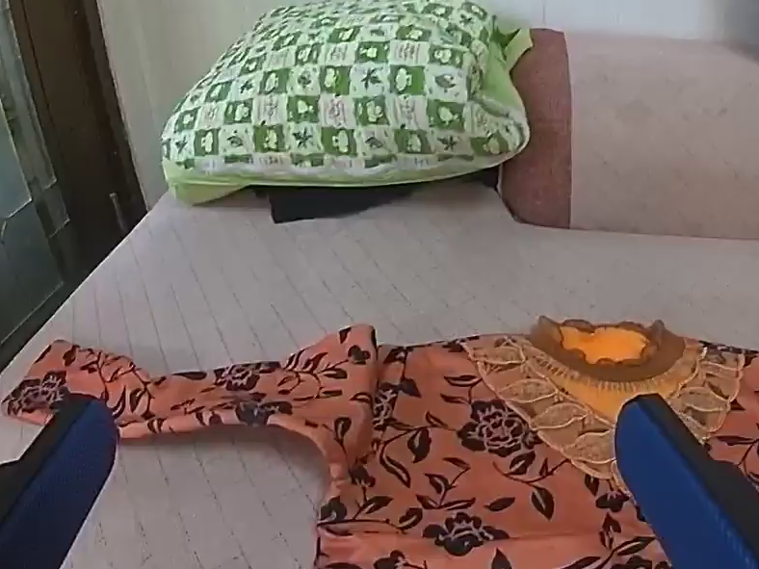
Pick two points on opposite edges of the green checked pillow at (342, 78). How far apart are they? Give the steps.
Real size ≈ 46.4 cm
Opposite edges: (184, 94), (509, 63)
Size in pixels = sqrt((509 - 184)^2 + (94 - 63)^2) = 326 px
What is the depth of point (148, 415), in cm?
49.3
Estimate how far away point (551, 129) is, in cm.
77.9
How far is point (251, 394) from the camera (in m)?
0.501
